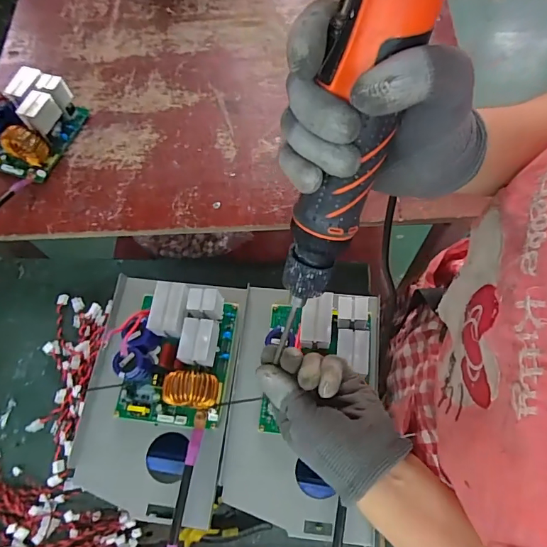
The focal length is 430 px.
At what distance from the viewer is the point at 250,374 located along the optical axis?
505 mm

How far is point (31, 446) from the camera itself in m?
0.575

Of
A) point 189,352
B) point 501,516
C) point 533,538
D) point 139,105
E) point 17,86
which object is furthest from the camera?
point 139,105

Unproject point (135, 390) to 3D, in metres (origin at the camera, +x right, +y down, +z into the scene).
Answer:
(-0.161, 0.138, 0.506)

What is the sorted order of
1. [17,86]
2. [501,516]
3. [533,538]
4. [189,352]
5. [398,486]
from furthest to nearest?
[17,86] > [189,352] > [398,486] > [501,516] > [533,538]

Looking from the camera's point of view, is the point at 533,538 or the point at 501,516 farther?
the point at 501,516

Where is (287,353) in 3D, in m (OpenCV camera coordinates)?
(0.011, 0.062, 0.329)

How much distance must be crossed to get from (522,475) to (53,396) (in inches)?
22.92

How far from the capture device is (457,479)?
0.258 m

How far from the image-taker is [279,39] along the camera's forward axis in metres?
0.741

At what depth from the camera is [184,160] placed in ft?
2.173

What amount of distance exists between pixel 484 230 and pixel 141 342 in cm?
37.4

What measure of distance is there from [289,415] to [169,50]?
690mm

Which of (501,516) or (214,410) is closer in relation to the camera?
(501,516)

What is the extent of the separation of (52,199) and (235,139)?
0.288 m

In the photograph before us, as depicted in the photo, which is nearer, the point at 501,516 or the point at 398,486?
the point at 501,516

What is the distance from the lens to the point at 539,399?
19.9 centimetres

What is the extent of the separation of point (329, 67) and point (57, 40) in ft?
2.555

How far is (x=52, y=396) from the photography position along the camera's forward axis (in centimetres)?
59.9

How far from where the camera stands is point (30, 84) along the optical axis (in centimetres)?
64.5

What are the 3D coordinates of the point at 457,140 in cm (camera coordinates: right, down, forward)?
(9.9, -7.2, 22.9)

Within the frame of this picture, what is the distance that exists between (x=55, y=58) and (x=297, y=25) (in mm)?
748

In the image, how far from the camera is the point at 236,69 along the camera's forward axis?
730 millimetres
